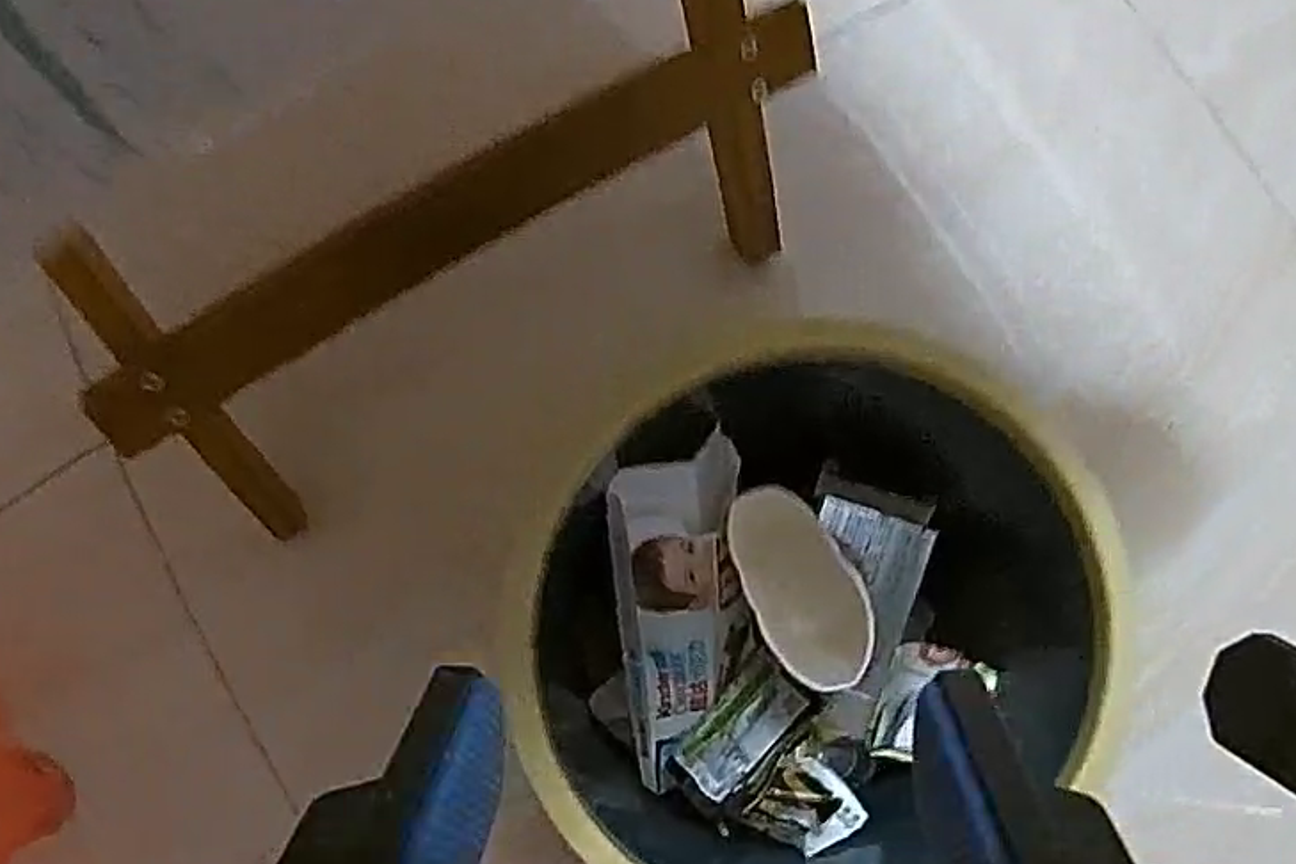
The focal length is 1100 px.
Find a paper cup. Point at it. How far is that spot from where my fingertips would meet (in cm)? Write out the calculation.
Where the fingertips would meet: pixel (706, 695), depth ≈ 13.1 cm
Paper cup: pixel (802, 591), depth ≈ 49.7 cm
Forward = object depth - fingertip depth = 49.7 - 13.1 = 36.6 cm
Right of the fingertips ≈ 4.3 cm
Down from the fingertips ≈ 4.8 cm
Distance = √(forward² + right² + down²) = √(36.6² + 4.3² + 4.8²) = 37.2 cm
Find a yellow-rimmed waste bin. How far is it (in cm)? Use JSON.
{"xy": [1090, 534], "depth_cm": 39.7}
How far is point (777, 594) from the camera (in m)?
0.497
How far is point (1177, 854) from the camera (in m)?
0.654
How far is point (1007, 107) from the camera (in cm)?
77.4
